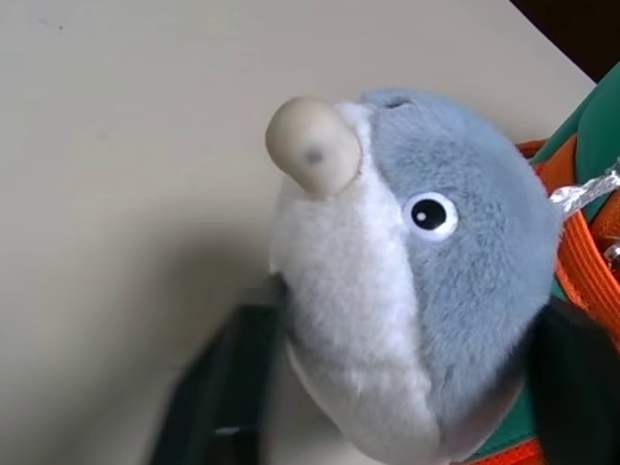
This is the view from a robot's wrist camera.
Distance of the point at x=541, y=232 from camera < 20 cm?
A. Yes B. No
A
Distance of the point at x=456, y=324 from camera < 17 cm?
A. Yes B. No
A
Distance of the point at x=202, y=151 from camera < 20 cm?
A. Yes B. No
B
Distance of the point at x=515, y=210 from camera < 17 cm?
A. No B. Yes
B
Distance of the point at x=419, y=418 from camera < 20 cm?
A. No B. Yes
B
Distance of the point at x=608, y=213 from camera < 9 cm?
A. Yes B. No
B
